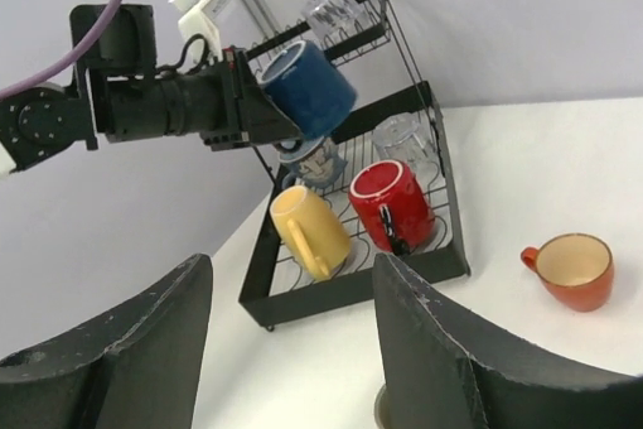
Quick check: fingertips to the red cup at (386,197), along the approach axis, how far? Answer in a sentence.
The forward distance from the fingertips along the gripper's axis to the red cup at (386,197) is 11.3 inches.
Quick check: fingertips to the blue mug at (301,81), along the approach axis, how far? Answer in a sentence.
The forward distance from the fingertips along the gripper's axis to the blue mug at (301,81) is 14.0 inches.
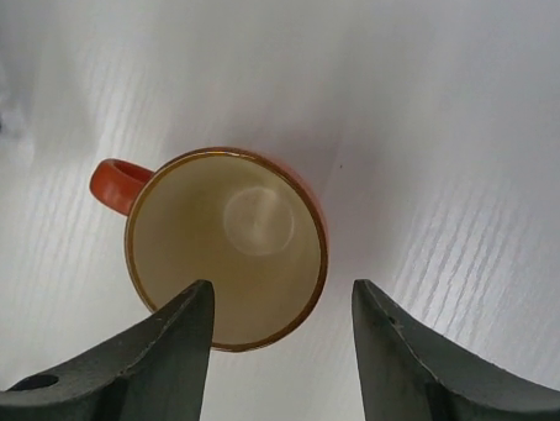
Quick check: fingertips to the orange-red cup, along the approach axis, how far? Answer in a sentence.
The forward distance from the fingertips along the gripper's axis to the orange-red cup is 1.9 inches.
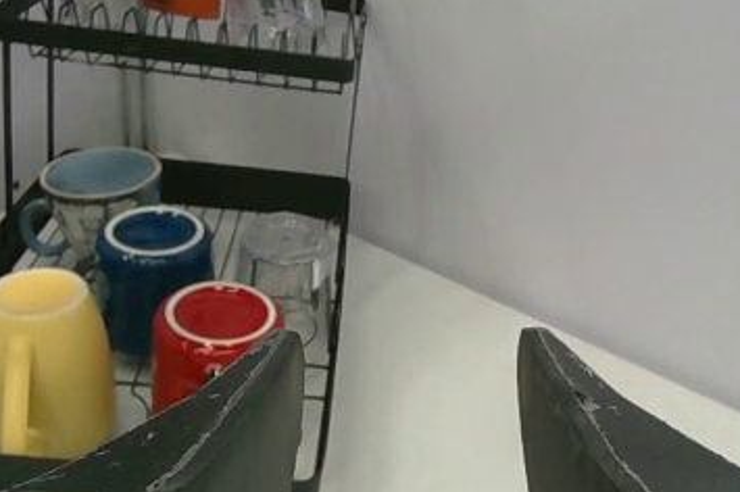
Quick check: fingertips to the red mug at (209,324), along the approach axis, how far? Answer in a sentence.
The forward distance from the fingertips along the gripper's axis to the red mug at (209,324) is 8.3 inches.
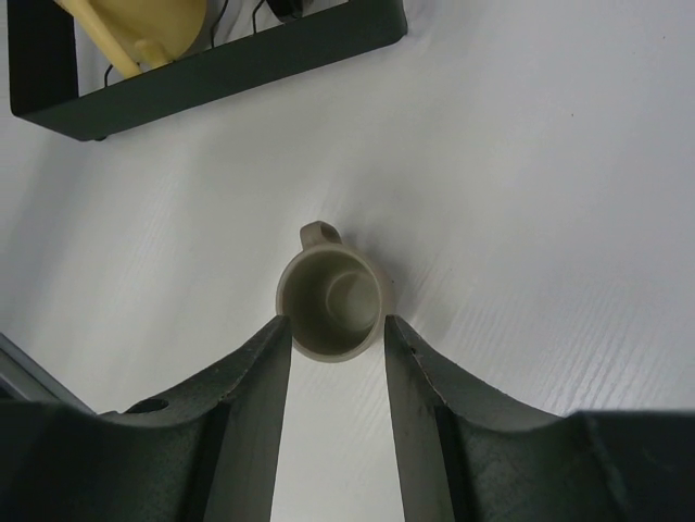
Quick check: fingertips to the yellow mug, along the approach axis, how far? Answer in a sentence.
The forward distance from the fingertips along the gripper's axis to the yellow mug is 8.8 inches.
